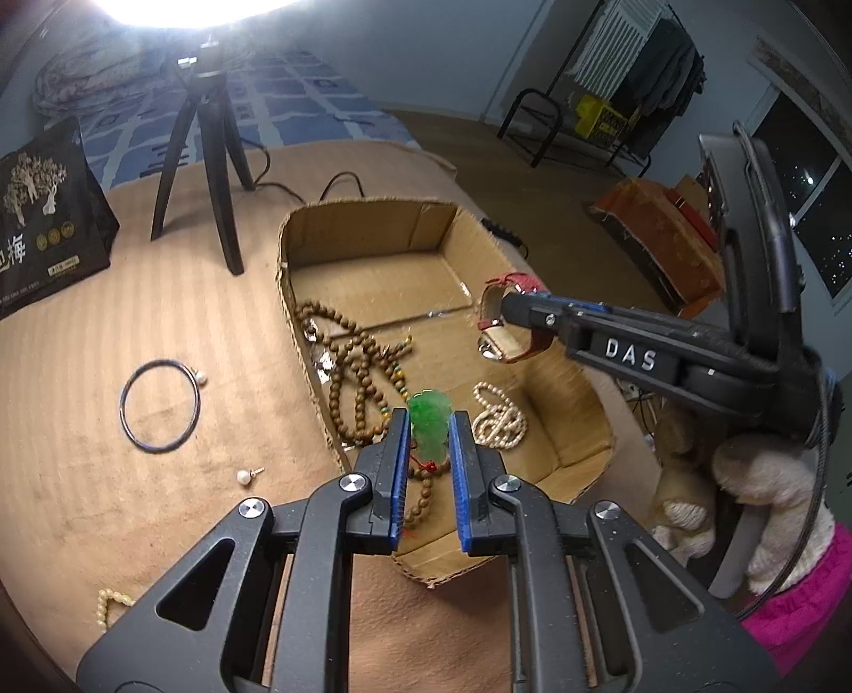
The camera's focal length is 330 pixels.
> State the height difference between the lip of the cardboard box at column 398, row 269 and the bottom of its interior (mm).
56 millimeters
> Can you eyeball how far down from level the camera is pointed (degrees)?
53 degrees
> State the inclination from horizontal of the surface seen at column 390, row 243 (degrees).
79 degrees
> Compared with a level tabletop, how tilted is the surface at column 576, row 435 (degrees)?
86 degrees
